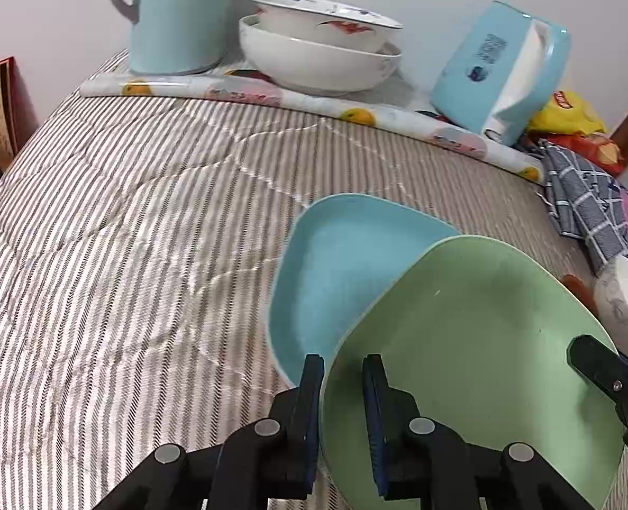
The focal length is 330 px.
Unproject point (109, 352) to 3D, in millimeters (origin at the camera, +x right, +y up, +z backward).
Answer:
(-121, -53, -157)

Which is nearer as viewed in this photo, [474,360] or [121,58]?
[474,360]

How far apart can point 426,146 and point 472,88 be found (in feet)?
0.38

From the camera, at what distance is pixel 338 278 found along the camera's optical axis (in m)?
0.21

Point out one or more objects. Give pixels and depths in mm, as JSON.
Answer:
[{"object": "green plate", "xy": [480, 370], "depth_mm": 142}, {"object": "stacked bowls", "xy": [320, 47], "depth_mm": 258}]

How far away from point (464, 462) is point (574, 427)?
0.413 feet

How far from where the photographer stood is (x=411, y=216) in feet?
0.72

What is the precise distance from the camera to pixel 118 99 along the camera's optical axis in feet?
0.94

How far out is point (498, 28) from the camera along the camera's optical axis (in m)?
0.28

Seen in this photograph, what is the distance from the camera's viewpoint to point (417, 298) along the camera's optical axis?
138 millimetres

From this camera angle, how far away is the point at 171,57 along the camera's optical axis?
303 mm

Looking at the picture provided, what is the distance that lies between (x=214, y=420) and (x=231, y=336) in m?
0.05

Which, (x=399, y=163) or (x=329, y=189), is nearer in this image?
(x=329, y=189)

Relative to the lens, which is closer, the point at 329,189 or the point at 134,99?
the point at 329,189

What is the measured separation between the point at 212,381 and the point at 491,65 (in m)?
0.43

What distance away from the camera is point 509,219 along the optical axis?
1.019 feet

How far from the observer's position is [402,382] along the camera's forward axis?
13.2 centimetres

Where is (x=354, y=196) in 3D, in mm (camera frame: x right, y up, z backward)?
(27, 39, -213)
